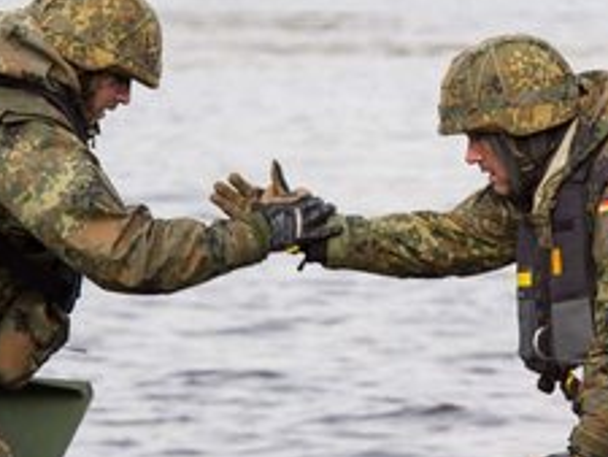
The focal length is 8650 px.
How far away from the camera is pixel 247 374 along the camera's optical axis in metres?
47.7

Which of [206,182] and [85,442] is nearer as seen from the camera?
[85,442]

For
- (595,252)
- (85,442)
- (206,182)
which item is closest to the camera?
(595,252)

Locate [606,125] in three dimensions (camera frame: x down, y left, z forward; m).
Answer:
(-0.22, -0.66, 18.72)

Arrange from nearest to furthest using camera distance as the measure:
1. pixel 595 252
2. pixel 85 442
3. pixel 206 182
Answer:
pixel 595 252, pixel 85 442, pixel 206 182

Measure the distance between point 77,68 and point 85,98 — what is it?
0.20m

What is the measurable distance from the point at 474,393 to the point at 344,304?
414 inches

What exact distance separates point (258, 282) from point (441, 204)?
599cm

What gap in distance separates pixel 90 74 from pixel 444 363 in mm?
29407

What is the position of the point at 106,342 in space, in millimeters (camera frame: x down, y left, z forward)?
(673, 1170, 51322)

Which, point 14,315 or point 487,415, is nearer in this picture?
point 14,315

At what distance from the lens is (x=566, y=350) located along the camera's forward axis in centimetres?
1857

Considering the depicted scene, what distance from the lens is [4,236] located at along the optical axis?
1882 centimetres

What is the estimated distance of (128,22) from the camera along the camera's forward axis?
18.9 meters

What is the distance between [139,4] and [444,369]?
2882 cm

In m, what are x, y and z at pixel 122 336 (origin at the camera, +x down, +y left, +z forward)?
(0.65, 1.09, 52.20)

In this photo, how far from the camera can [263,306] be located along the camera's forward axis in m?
55.7

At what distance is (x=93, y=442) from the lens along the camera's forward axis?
41067 mm

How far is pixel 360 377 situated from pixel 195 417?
3739 mm

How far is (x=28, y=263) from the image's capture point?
18987 mm

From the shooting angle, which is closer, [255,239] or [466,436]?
[255,239]

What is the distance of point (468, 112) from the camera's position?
61.6ft

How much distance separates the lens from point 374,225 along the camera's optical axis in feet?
64.0
